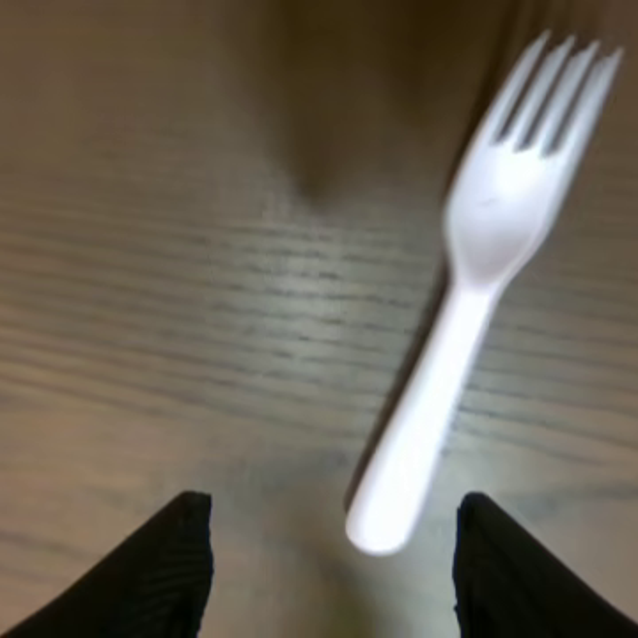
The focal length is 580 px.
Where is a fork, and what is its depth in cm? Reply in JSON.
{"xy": [537, 124], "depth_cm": 13.7}
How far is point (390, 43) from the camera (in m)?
0.133
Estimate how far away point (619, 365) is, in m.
0.163
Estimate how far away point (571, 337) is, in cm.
16.1
